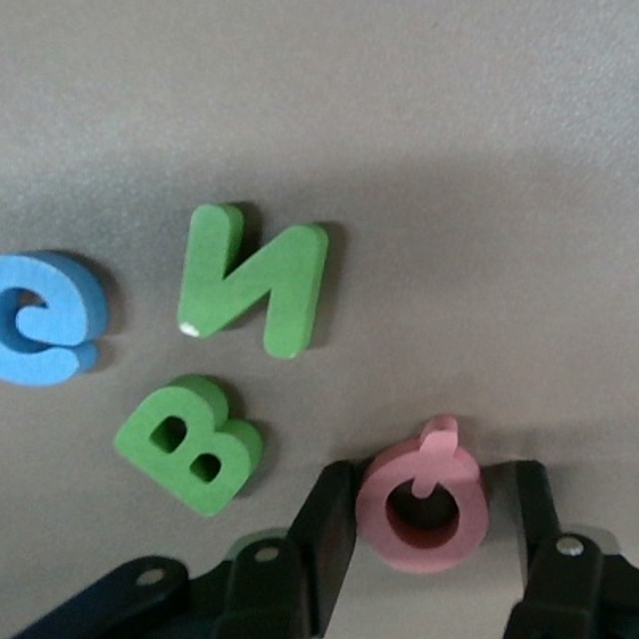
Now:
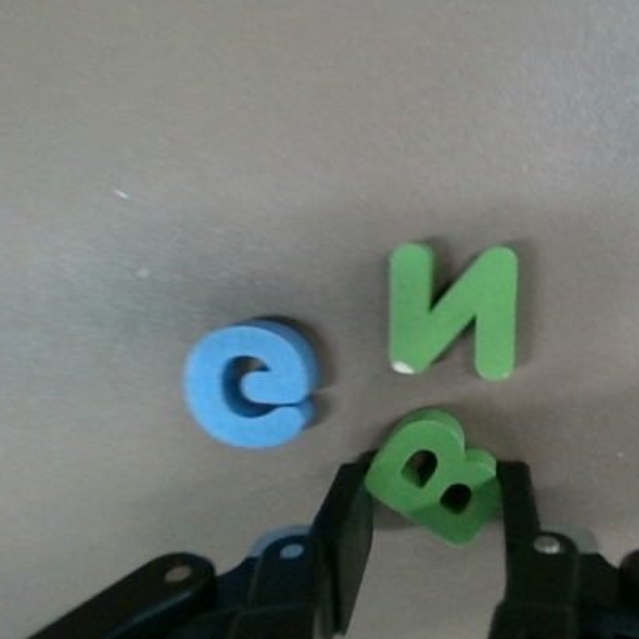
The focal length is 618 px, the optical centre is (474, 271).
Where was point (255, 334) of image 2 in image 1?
[36, 268]
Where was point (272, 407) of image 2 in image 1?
[46, 346]
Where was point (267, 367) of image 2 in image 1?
[46, 304]
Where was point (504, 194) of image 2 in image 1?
[326, 172]
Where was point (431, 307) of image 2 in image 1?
[226, 274]
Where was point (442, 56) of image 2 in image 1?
[284, 15]
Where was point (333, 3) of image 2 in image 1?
out of view
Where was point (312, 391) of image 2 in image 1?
[95, 336]
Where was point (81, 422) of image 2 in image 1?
out of view
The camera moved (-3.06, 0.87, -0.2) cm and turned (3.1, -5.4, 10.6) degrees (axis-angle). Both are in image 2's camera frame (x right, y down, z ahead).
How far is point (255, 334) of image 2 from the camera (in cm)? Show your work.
Same point in image 1: (36, 268)
Lens distortion: small
Corrected for the turn = (36, 268) rotated by (-3.1, 5.4, -10.6) degrees = (126, 372)
Shift in x = 126 - 255 = -129 px
Pixels from centre = 126 - 474 = -348 px
Depth = (focal length * move right - pixels from centre * move ahead) / shift = (618 * (-3.06) - (-348) * (-0.2)) / (-129) = (-1891.08 - 69.6) / (-129) = -1960.68 / (-129) = 15.2 cm
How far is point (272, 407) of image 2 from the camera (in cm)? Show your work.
Same point in image 1: (46, 346)
Lens distortion: small
Corrected for the turn = (46, 346) rotated by (-3.1, 5.4, -10.6) degrees = (145, 444)
Shift in x = 145 - 272 = -127 px
Pixels from centre = 145 - 474 = -329 px
Depth = (focal length * move right - pixels from centre * move ahead) / shift = (618 * (-3.06) - (-329) * (-0.2)) / (-127) = (-1891.08 - 65.8) / (-127) = -1956.88 / (-127) = 15.4 cm
